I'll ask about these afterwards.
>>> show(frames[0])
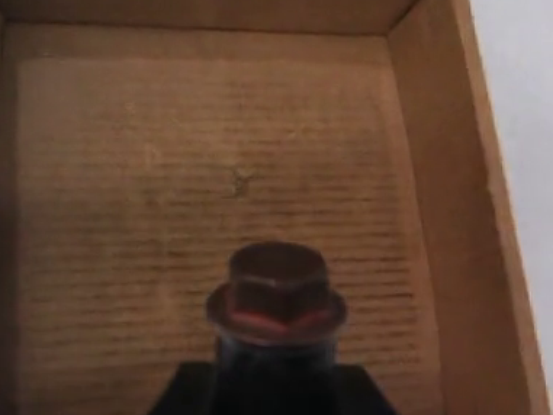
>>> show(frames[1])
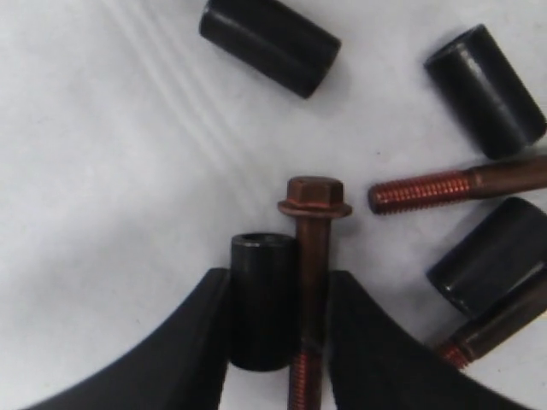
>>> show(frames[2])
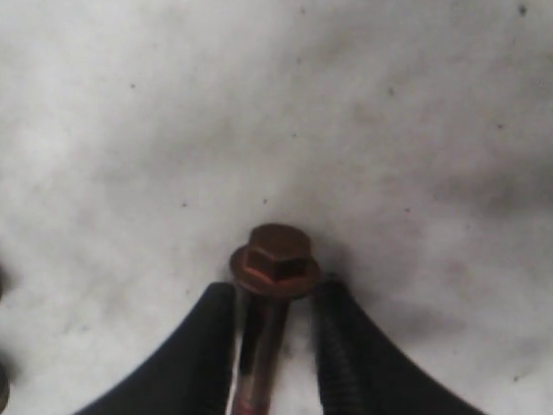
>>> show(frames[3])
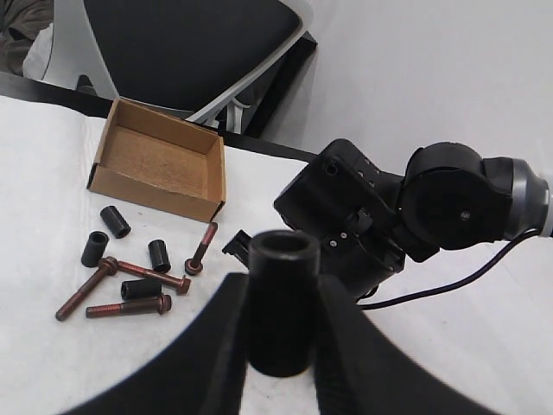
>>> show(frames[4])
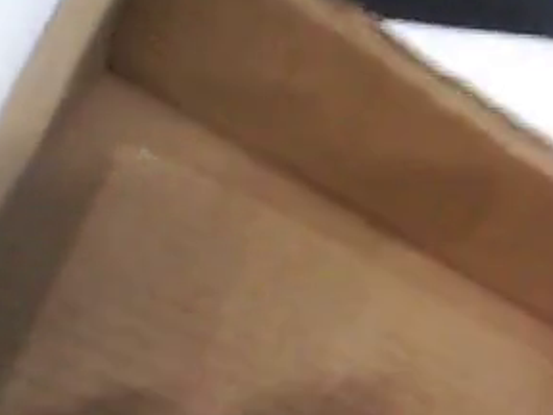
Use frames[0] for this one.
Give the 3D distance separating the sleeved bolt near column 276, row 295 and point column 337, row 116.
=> 15.7 centimeters
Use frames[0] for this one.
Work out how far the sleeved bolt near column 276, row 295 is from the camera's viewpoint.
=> 9.7 centimeters
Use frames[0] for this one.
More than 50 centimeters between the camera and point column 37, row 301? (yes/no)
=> no
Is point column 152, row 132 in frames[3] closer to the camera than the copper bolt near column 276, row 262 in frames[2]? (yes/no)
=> no
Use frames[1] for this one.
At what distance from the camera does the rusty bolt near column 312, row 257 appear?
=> 11.3 centimeters
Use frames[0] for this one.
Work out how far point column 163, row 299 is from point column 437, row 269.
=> 8.9 centimeters
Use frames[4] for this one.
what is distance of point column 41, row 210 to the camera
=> 15.7 centimeters
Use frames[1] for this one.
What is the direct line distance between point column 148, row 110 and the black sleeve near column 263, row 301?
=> 6.1 centimeters
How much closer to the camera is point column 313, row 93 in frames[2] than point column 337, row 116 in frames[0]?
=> 14.8 centimeters
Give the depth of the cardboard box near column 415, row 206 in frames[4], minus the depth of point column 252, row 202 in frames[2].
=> 7.3 centimeters
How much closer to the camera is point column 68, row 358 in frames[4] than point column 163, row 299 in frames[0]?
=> 6.2 centimeters
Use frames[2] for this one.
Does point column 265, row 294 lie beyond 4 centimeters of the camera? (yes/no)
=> yes
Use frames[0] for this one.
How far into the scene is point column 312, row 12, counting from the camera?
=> 24.2 centimeters
